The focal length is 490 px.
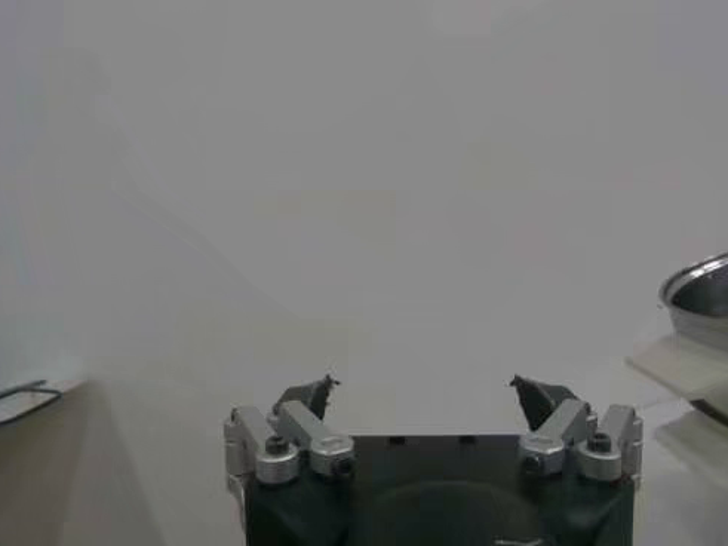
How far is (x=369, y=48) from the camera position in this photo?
0.598 m

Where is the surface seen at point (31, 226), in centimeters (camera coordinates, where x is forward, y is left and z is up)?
(67.2, 43.8, 6.2)

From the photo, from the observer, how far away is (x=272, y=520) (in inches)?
5.44

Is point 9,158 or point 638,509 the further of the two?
point 9,158

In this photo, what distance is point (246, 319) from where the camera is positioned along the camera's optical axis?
667 millimetres

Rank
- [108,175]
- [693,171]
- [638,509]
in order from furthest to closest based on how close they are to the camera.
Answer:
[108,175], [693,171], [638,509]

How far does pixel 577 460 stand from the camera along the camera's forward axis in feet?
0.501

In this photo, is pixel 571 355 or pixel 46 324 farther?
pixel 46 324

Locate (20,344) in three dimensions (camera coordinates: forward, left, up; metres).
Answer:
(0.702, 0.473, -0.099)

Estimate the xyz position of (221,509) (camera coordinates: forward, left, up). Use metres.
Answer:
(0.721, 0.206, -0.344)

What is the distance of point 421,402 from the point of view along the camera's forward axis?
667 millimetres

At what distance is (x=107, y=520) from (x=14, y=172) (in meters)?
0.506

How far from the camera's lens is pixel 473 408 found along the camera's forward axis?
0.662 meters

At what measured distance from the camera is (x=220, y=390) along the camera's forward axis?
688mm

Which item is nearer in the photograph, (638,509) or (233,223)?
(638,509)

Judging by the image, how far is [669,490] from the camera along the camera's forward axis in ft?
1.538

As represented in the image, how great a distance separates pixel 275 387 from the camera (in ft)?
2.228

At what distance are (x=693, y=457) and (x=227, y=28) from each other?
25.51 inches

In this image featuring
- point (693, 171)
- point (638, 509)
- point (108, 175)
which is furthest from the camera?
point (108, 175)

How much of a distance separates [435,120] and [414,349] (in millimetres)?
297

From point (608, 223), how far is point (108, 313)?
674 mm

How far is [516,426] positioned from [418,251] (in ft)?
0.917
